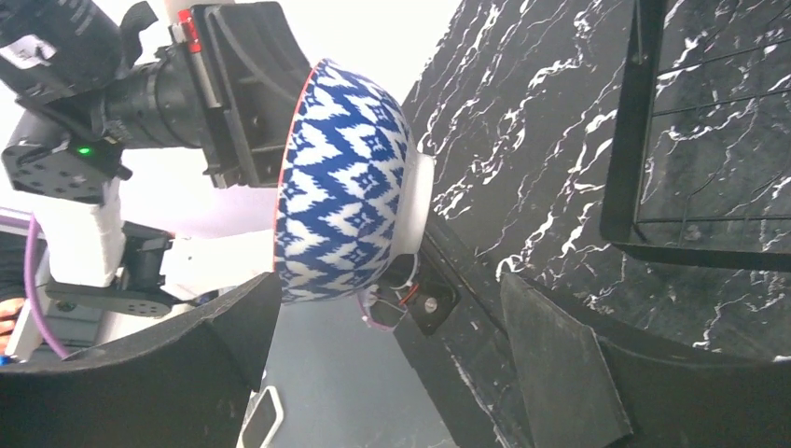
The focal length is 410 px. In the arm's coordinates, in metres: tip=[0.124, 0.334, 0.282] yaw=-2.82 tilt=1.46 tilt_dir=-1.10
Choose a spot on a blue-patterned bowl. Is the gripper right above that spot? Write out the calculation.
Blue-patterned bowl: at (347, 162)
Going straight down, the gripper lands at: (664, 361)
Error right in the image ≈ 0.012 m (measured in the arm's xy plane; from this camera angle, the point appears left of the landing spot)
Error up in the image ≈ 0.034 m
Image right, in the arm's axes = (cos(yaw), sin(yaw)) = (cos(-2.82), sin(-2.82)) = (-0.949, -0.316)
Image up, in the arm's axes = (-sin(yaw), cos(yaw)) = (0.316, -0.949)
Move = error right × image right + error up × image up = 0.012 × (-0.949, -0.316) + 0.034 × (0.316, -0.949) = (-0.001, -0.036) m
Target = tip + move = (0.124, 0.334) + (-0.001, -0.036) = (0.123, 0.298) m
Length of the move = √((-0.001)² + (-0.036)²) = 0.036 m
Lined up (within 0.02 m)? 0.036 ≥ 0.02, so no
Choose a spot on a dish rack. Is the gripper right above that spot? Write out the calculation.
Dish rack: at (696, 205)
Going straight down, the gripper lands at: (664, 361)
Error right in the image ≈ 0.058 m
Error up in the image ≈ 0.106 m
Image right, in the arm's axes = (cos(yaw), sin(yaw)) = (cos(-2.82), sin(-2.82)) = (-0.949, -0.316)
Image up, in the arm's axes = (-sin(yaw), cos(yaw)) = (0.316, -0.949)
Move = error right × image right + error up × image up = 0.058 × (-0.949, -0.316) + 0.106 × (0.316, -0.949) = (-0.022, -0.119) m
Target = tip + move = (0.124, 0.334) + (-0.022, -0.119) = (0.102, 0.215) m
Length of the move = √((-0.022)² + (-0.119)²) = 0.121 m
Lined up (within 0.02 m)? 0.121 ≥ 0.02, so no
